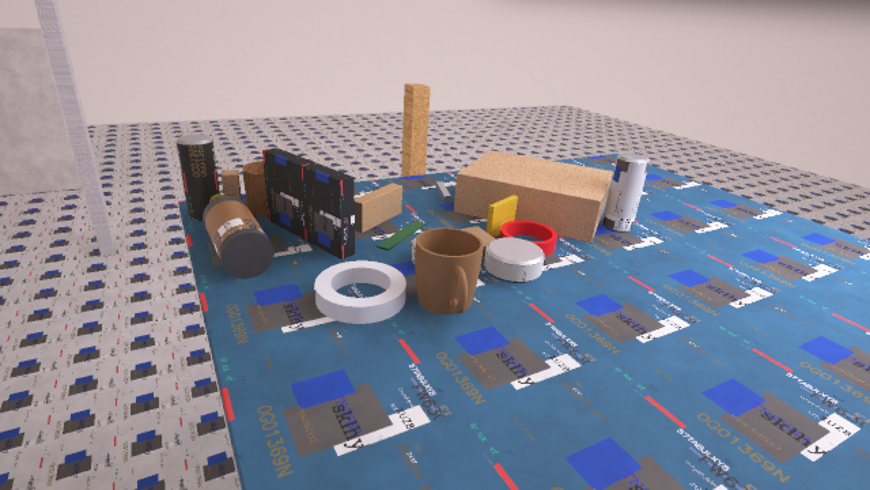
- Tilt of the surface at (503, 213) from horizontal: 90 deg
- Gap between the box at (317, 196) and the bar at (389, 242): 0.041 m
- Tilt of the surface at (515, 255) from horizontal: 2 deg
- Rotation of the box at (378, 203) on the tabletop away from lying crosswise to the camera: 59 deg
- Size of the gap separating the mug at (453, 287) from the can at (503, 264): 0.056 m
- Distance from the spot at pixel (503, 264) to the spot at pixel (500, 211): 0.156 m
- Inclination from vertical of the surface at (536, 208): 0 deg
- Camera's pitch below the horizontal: 26 deg
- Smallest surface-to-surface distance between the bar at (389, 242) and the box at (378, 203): 0.043 m
